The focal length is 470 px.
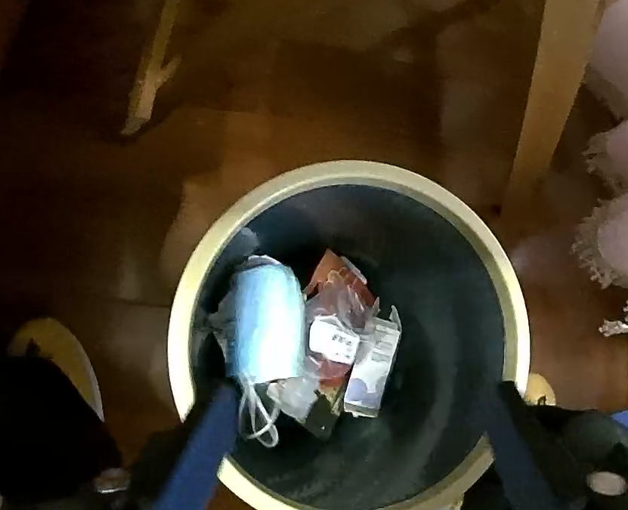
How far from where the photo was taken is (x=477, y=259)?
12.68 inches

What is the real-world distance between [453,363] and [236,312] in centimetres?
18.3

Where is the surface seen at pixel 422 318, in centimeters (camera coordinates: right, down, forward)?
(10.0, 5.9, 42.3)

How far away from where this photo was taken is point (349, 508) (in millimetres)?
269

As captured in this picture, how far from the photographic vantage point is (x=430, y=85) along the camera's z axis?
61.9 centimetres

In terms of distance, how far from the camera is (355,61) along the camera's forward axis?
0.60m

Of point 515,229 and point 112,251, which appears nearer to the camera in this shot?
point 112,251

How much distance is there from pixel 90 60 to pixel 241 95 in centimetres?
20.8

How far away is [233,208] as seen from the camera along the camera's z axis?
27.4 cm

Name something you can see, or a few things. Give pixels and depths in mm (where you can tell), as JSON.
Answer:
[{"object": "clear plastic bag", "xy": [338, 341]}, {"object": "light blue face mask", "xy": [265, 324], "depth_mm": 360}]

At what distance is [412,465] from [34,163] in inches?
20.10

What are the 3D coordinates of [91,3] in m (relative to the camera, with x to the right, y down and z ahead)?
(-0.313, -0.345, 0.521)

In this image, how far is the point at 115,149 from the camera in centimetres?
50.3

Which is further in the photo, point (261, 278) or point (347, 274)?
point (347, 274)

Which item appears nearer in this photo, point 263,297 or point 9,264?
point 263,297

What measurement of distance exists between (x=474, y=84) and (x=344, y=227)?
15.80 inches

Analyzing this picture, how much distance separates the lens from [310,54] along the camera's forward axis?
58.4cm

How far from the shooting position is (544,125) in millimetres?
334
